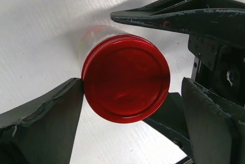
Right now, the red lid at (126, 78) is 0.6 cm from the gripper tips.
